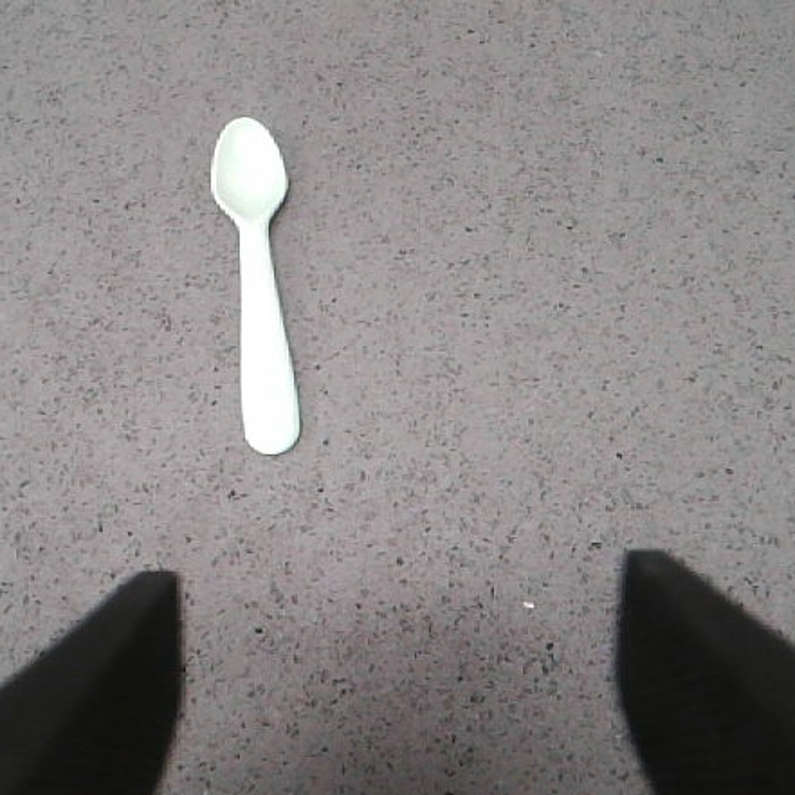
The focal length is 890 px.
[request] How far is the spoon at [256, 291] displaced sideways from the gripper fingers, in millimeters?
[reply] 53 mm left
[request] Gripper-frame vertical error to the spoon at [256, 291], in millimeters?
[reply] 23 mm down
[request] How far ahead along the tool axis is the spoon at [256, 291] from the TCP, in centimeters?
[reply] about 25.3 cm
